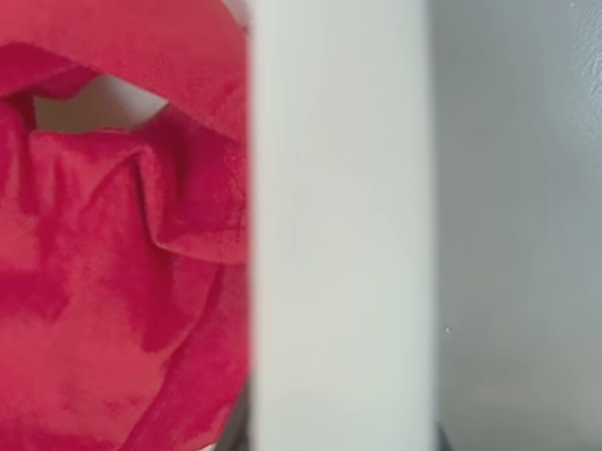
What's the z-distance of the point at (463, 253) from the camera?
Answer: 38.8 centimeters, roughly.
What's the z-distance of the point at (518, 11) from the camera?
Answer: 35.3 centimeters, roughly.
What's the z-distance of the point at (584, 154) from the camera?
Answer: 35.6 centimeters, roughly.
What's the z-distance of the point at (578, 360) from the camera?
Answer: 37.7 centimeters, roughly.
